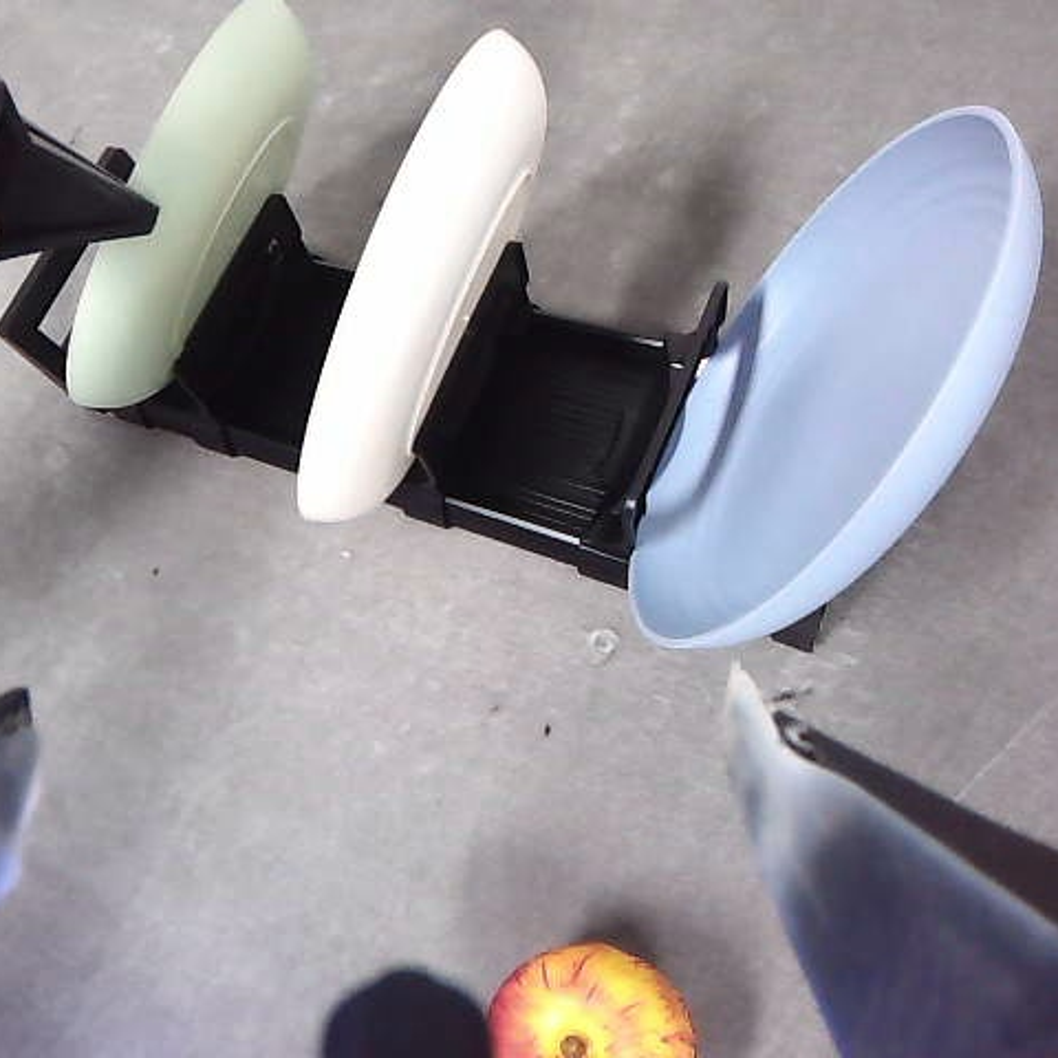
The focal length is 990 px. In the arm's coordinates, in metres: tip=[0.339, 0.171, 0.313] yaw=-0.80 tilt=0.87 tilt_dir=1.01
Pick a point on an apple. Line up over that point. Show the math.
Apple: at (594, 1012)
Where the gripper would land: (586, 926)
Gap right in the image ≈ 0.029 m
Gap up in the image ≈ -0.036 m
Image right, in the arm's axes = (cos(yaw), sin(yaw)) = (cos(-0.80), sin(-0.80)) = (0.697, -0.717)
Image up, in the arm's axes = (-sin(yaw), cos(yaw)) = (0.717, 0.697)
Move = gap right × image right + gap up × image up = 0.029 × (0.697, -0.717) + (-0.036) × (0.717, 0.697) = (-0.006, -0.046) m
Target = tip + move = (0.339, 0.171) + (-0.006, -0.046) = (0.333, 0.125) m
Distance to move = √((-0.006)² + (-0.046)²) = 0.046 m
Lined up already (within 0.02 m)? 0.046 ≥ 0.02, so no
